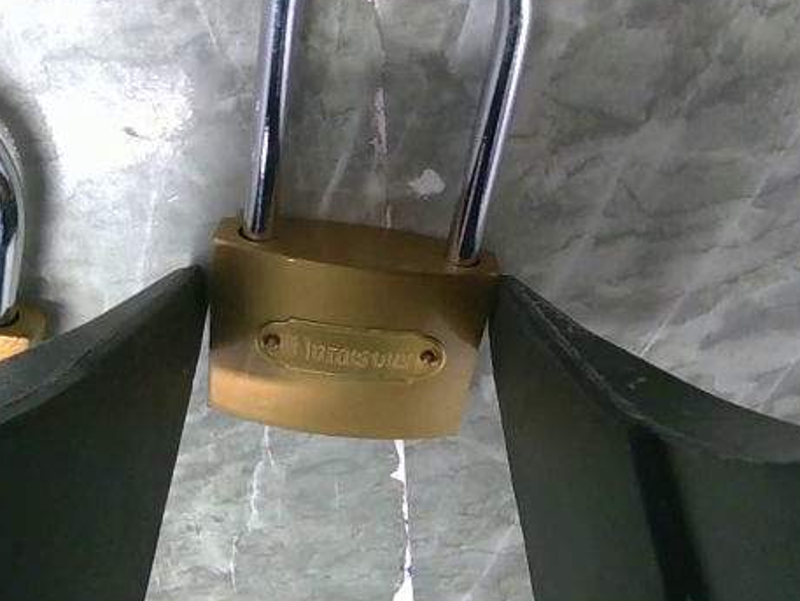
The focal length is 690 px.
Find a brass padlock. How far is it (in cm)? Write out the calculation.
Location: (347, 328)
Endpoints: (256, 133), (498, 165)
Size in pixels = √((498 - 256)² + (165 - 133)²) = 244 px
Actual size ≈ 4.7 cm
Distance from the camera = focal length × actual size / size in pixels = 690 × 4.7 / 244 = 13.3 cm
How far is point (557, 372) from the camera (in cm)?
9.5
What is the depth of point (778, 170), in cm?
13.8
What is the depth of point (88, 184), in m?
0.142
